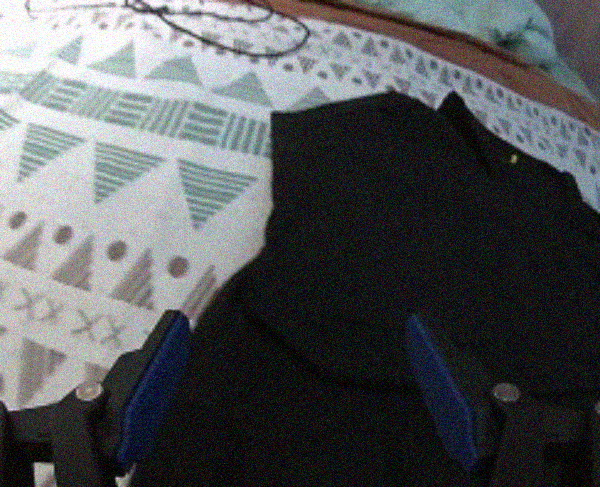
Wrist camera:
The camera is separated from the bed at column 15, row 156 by 25.8 cm.
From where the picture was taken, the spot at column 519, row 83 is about 64.0 cm away.
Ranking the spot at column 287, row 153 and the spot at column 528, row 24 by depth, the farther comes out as the spot at column 528, row 24.
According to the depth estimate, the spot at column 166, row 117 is 33.5 cm from the camera.
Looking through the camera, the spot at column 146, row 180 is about 28.4 cm away.
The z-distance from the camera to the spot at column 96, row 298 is 21.5 cm.
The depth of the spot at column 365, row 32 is 52.6 cm.
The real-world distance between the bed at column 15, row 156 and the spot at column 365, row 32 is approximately 51.6 cm.
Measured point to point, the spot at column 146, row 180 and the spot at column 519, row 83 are 73.5 cm apart.
